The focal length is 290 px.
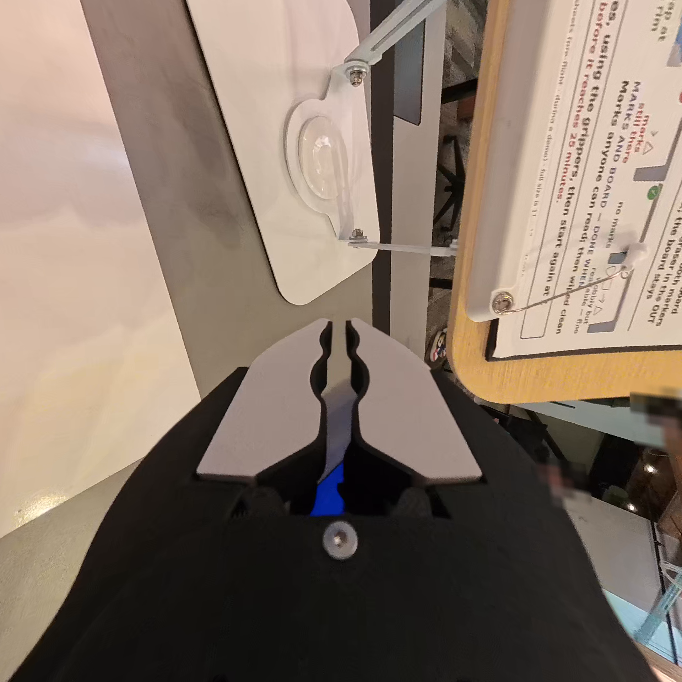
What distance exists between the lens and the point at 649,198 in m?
0.15

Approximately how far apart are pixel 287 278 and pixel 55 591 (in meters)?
0.25

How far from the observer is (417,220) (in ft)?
1.42

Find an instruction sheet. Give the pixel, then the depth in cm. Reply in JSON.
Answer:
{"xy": [597, 166], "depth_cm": 14.5}

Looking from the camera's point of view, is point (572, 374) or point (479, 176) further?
point (572, 374)

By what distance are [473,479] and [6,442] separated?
0.689ft

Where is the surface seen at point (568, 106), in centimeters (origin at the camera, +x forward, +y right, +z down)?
(13.3, 10.5, -10.9)

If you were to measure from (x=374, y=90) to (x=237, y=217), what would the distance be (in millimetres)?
222

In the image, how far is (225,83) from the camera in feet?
0.60

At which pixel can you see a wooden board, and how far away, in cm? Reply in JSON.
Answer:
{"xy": [472, 362], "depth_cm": 18.3}

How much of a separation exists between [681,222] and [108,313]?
0.33m

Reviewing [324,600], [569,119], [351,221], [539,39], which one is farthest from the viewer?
[351,221]

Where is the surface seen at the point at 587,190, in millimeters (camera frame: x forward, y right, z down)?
(149, 128, -78)

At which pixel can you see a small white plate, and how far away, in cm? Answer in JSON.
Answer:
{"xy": [265, 111], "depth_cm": 20.8}

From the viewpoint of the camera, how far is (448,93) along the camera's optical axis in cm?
154.9

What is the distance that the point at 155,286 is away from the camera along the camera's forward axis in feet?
0.58

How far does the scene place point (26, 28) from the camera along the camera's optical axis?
121 mm

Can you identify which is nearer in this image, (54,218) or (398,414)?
(398,414)

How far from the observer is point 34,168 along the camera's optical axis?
0.13 m

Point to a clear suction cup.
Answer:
(325,163)

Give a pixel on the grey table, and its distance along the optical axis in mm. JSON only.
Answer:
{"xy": [192, 258], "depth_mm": 193}

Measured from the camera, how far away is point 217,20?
0.568 feet

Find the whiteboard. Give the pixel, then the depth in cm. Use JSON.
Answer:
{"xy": [63, 258], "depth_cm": 14.4}
